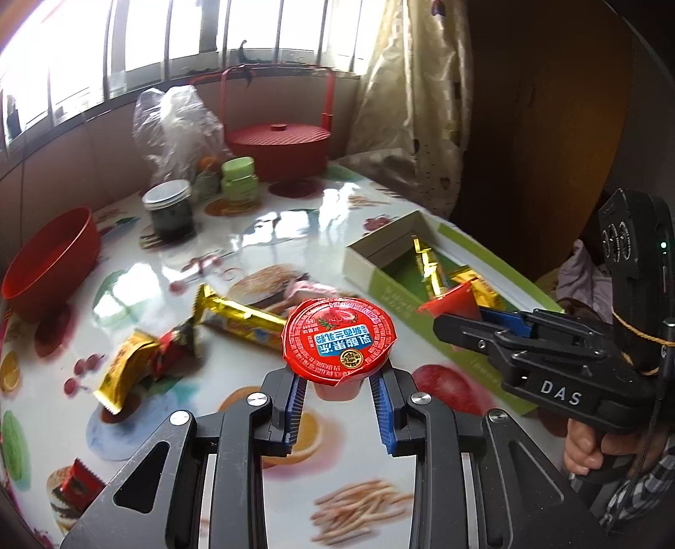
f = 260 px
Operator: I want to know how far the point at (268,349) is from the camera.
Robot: 21.1 cm.
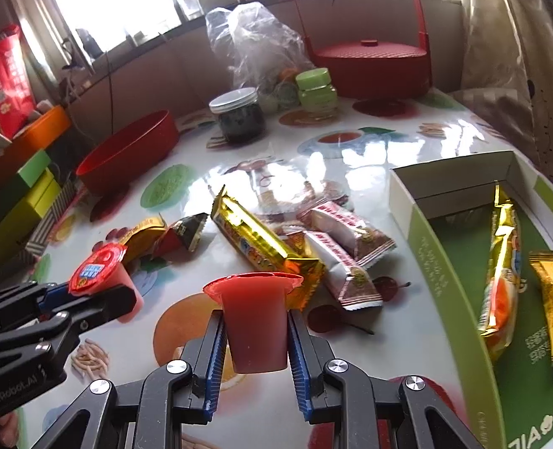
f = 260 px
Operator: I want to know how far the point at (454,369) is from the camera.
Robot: 10.2 cm.
